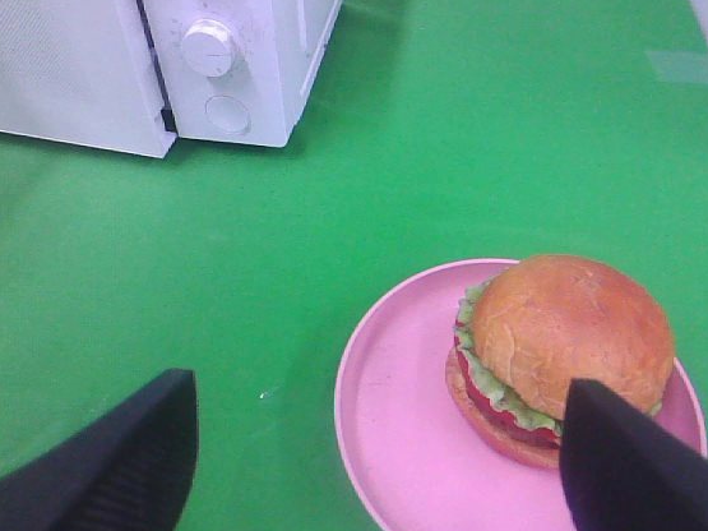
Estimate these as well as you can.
to reach the pink plate at (399, 428) do the jaws go right? Answer: Yes
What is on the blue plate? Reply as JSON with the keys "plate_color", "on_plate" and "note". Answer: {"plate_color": "pink", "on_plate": "burger", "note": "The plate is pink, not blue."}
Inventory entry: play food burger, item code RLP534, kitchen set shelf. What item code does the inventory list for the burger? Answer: The burger's item code is RLP534.
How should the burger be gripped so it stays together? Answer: Gently, around the whole stack.
From the jaws, how far left or right is the burger at (564, 346)? Round it. Answer: Right: 9 centimetres
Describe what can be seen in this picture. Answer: A burger with lettuce and red filling sits on a pink plate on a green surface. A white object with a round knob stands at the top left. Two dark, blurry gripper fingers show at the bottom corners.
